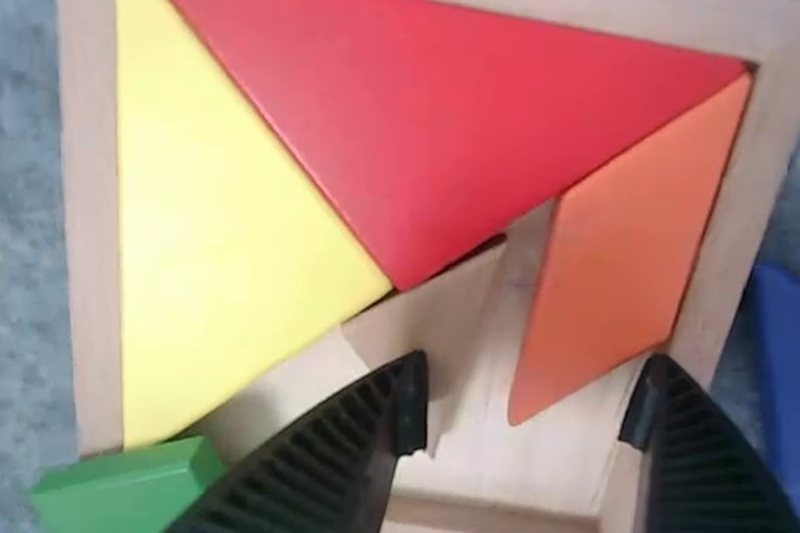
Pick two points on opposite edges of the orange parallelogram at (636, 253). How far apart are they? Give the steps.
Physical size ≈ 2.8 cm
Endpoints: (552, 226), (690, 271)
Size in the image = √((690 - 552)² + (271 - 226)²) = 145 px
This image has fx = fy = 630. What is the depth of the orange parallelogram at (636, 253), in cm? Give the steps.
Depth = focal length · physical size / size in the image = 630 · 2.8 / 145 = 12.2 cm
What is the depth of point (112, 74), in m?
0.108
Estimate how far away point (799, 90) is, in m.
0.107
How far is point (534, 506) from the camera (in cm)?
14.6
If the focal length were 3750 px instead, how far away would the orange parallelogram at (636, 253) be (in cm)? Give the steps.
Depth = focal length · physical size / size in the image = 3750 · 2.8 / 145 = 72.4 cm
